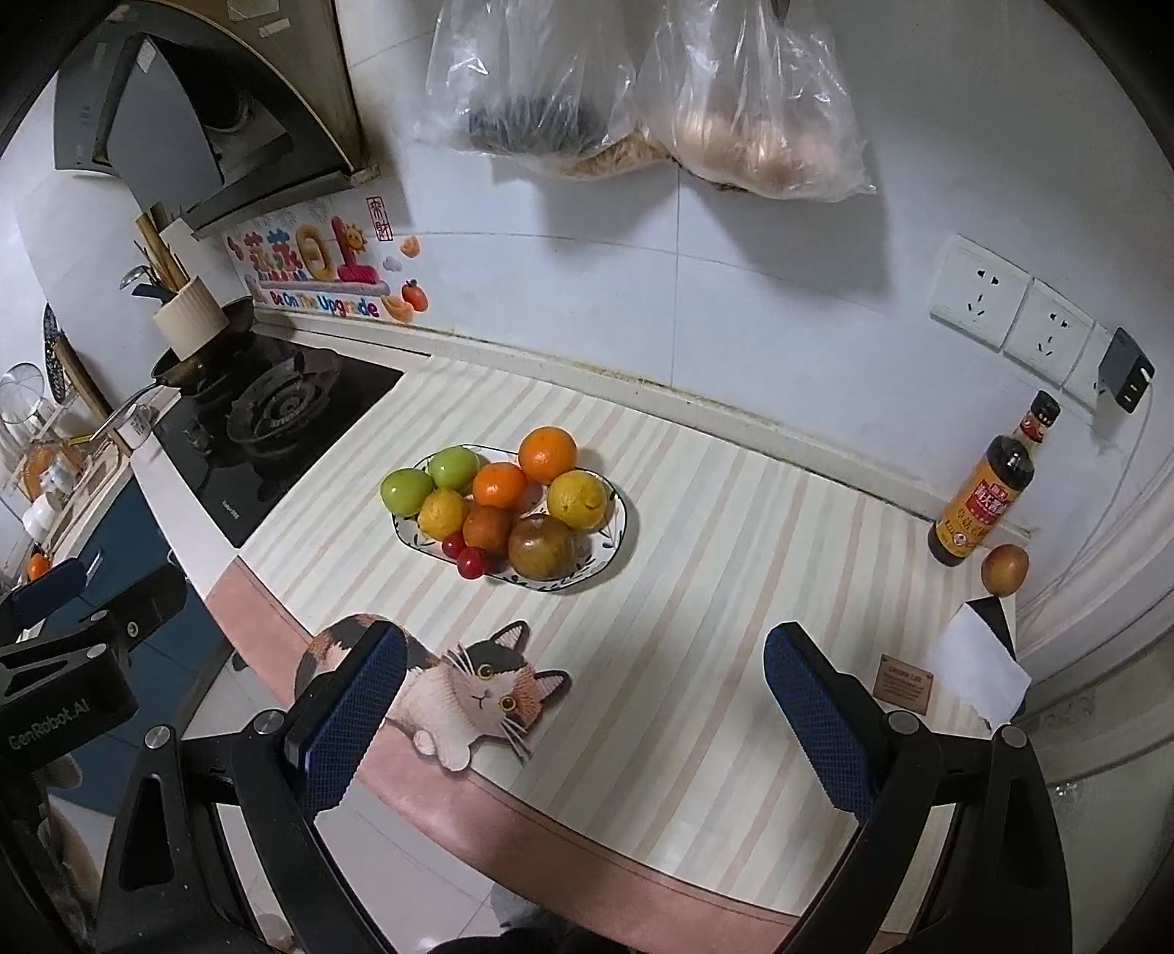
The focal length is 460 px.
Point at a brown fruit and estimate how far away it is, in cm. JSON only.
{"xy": [540, 541], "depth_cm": 42.1}
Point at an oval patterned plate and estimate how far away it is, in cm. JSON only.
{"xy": [596, 551], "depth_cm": 47.1}
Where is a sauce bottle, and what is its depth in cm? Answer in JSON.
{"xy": [960, 514], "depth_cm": 38.3}
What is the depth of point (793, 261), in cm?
36.1
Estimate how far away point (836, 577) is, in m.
0.44
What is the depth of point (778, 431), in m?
0.52
